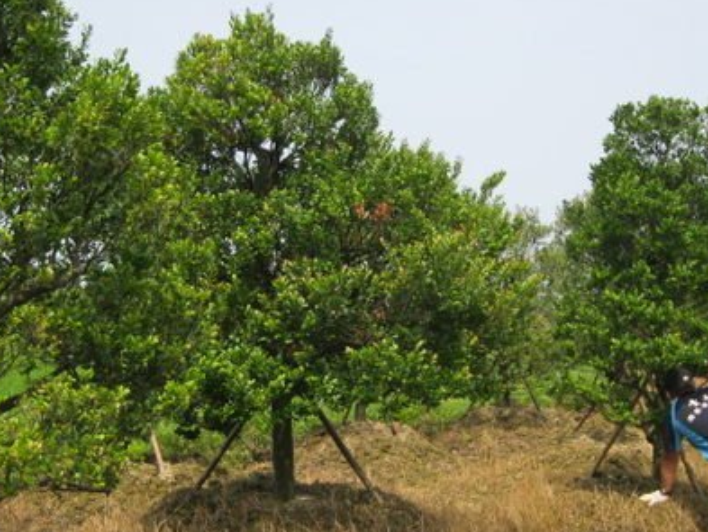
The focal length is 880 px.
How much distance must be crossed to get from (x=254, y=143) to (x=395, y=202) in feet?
6.98

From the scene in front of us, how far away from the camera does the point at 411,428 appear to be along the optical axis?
71.0 feet

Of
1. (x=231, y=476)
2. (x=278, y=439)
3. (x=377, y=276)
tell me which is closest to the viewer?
(x=377, y=276)

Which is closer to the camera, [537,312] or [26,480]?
[26,480]

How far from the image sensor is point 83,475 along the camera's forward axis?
6667 millimetres

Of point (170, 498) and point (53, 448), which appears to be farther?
point (170, 498)

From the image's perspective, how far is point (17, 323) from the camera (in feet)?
24.4

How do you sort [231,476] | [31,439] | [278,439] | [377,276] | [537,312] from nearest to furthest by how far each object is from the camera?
[31,439] → [377,276] → [278,439] → [231,476] → [537,312]

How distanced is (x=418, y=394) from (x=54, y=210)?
15.3ft

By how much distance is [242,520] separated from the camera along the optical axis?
11.1m

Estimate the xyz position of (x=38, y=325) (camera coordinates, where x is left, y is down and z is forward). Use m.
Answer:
(2.68, 0.50, 7.37)

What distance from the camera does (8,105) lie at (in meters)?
6.86

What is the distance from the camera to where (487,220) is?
11450 mm

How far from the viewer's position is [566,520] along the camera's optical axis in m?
11.3

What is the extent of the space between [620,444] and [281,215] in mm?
11985

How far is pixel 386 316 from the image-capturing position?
1027 cm

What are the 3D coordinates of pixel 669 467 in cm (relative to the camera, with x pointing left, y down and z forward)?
(-373, 239, 1066)

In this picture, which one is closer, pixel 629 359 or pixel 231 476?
pixel 629 359

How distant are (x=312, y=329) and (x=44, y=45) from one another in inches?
171

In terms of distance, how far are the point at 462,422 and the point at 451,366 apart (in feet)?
42.6

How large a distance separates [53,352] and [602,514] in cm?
735

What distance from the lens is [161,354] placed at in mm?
7751

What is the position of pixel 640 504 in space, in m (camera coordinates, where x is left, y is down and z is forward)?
(-3.62, 3.01, 11.38)
